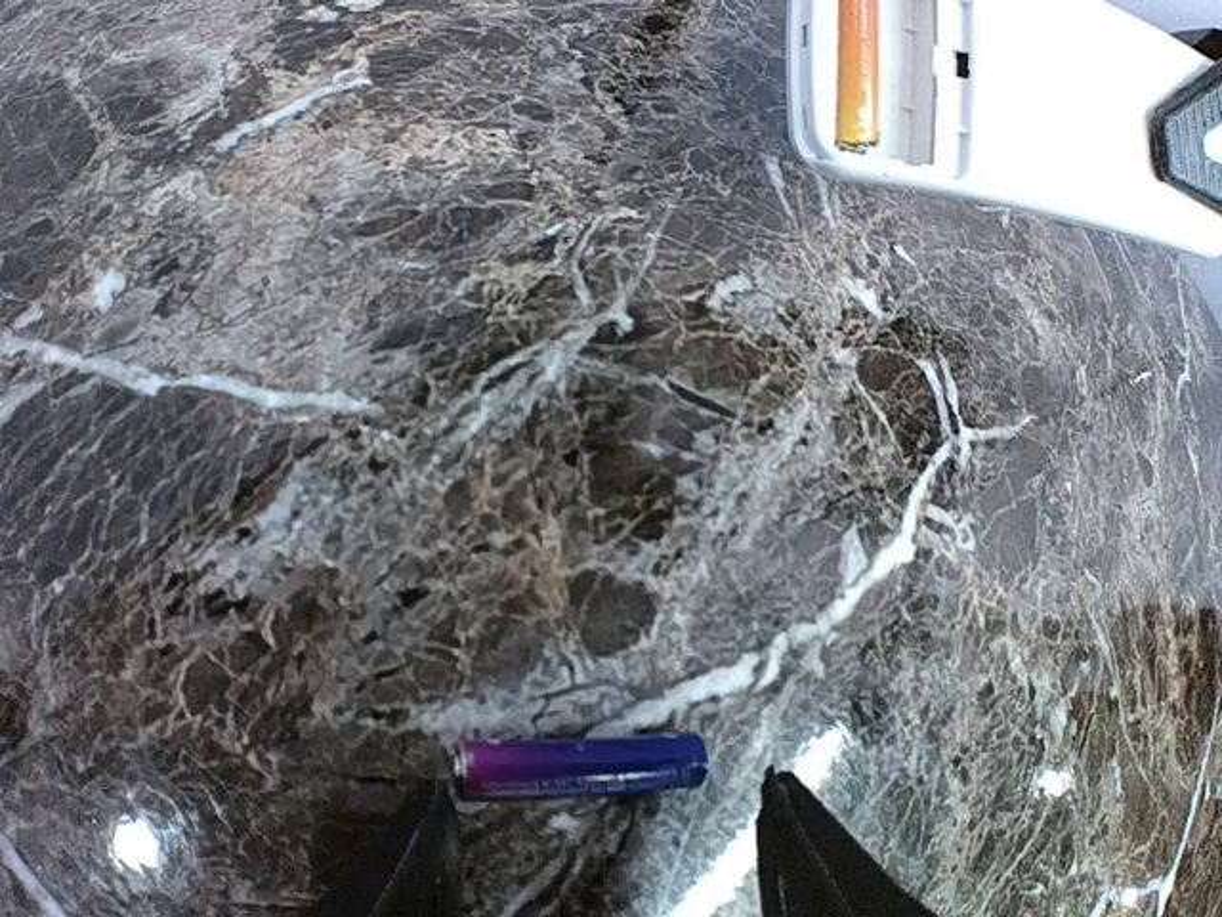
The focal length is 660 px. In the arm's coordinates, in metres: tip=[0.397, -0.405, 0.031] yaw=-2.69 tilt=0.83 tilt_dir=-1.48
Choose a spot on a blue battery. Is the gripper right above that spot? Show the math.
Blue battery: at (579, 767)
Spot straight below the gripper: (595, 802)
Gap right in the picture ~ -0.004 m
Gap up in the picture ~ 0.006 m
Picture right, in the arm's axes = (cos(yaw), sin(yaw)) = (cos(-2.69), sin(-2.69)) = (-0.900, -0.436)
Picture up, in the arm's axes = (-sin(yaw), cos(yaw)) = (0.436, -0.900)
Move = gap right * picture right + gap up * picture up = -0.004 * (-0.900, -0.436) + 0.006 * (0.436, -0.900) = (0.006, -0.004) m
New position = tip + move = (0.397, -0.405) + (0.006, -0.004) = (0.403, -0.409) m
Distance to move = sqrt(0.006**2 + (-0.004)**2) = 0.007 m
Lined up (within 0.02 m)? 0.007 < 0.02, so yes
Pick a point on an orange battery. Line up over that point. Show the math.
Orange battery: at (858, 73)
Spot straight below the gripper: (595, 802)
Gap right in the picture ~ 0.033 m
Gap up in the picture ~ 0.120 m
Picture right, in the arm's axes = (cos(yaw), sin(yaw)) = (cos(-2.69), sin(-2.69)) = (-0.900, -0.436)
Picture up, in the arm's axes = (-sin(yaw), cos(yaw)) = (0.436, -0.900)
Move = gap right * picture right + gap up * picture up = 0.033 * (-0.900, -0.436) + 0.120 * (0.436, -0.900) = (0.023, -0.122) m
New position = tip + move = (0.397, -0.405) + (0.023, -0.122) = (0.420, -0.527) m
Distance to move = sqrt(0.023**2 + (-0.122)**2) = 0.124 m
Lined up to begin with (within 0.02 m)? 0.124 >= 0.02, so no
